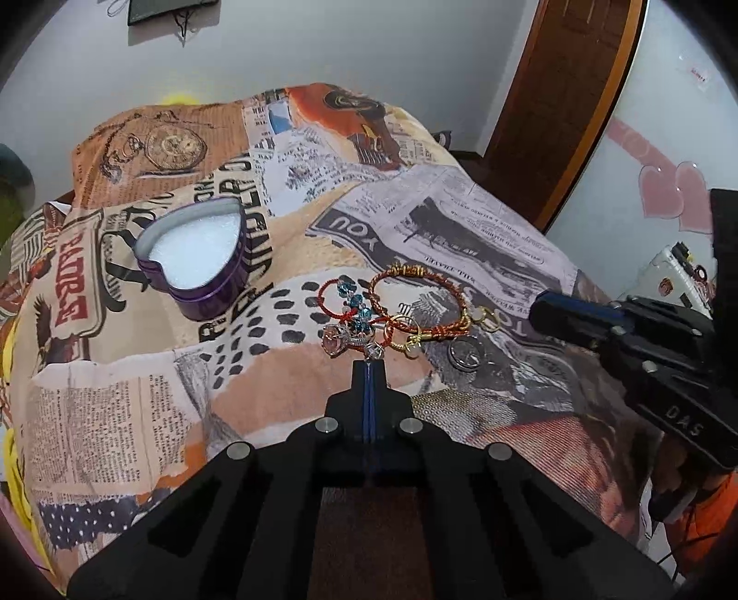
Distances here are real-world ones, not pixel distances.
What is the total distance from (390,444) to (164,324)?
7.36 inches

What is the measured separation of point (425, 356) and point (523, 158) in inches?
81.08

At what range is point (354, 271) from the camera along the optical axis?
183 millimetres

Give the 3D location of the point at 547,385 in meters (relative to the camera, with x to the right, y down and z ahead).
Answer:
(0.096, 0.048, 0.127)

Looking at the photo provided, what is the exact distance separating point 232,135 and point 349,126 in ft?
0.84

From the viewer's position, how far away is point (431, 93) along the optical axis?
1.42 meters

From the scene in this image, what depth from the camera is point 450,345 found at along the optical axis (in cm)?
15.4

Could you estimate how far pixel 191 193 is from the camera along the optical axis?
0.24 m

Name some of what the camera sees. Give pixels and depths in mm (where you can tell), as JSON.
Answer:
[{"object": "plain silver band", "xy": [465, 356]}, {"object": "purple heart-shaped tin", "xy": [195, 263], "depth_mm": 179}, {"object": "red cord bracelet", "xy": [343, 302]}, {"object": "large pale pink stone", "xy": [336, 339], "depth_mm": 147}, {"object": "red-and-gold braided bangle", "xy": [417, 300]}, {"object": "small clear-stone ring", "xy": [374, 352]}]

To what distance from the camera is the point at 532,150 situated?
1513 millimetres

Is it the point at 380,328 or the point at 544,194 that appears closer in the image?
the point at 380,328

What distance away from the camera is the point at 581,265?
97.8 cm

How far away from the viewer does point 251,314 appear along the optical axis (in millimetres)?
159

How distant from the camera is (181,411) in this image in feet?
0.43

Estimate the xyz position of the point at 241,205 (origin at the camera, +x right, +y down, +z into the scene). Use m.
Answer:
(-0.105, -0.075, 0.206)

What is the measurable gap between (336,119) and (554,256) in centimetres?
52.4

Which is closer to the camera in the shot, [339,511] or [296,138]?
[339,511]

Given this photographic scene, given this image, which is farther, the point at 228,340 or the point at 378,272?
the point at 378,272
